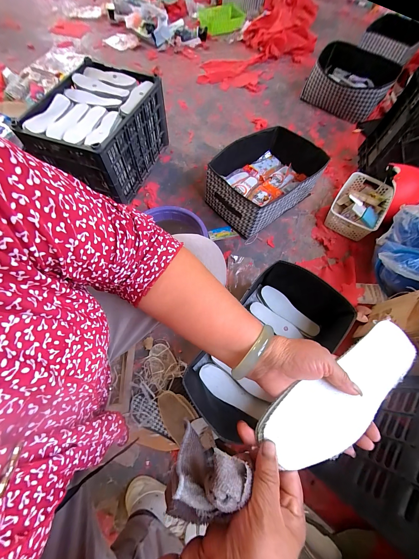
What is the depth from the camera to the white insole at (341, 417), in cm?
24.7
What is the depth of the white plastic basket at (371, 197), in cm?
93.3
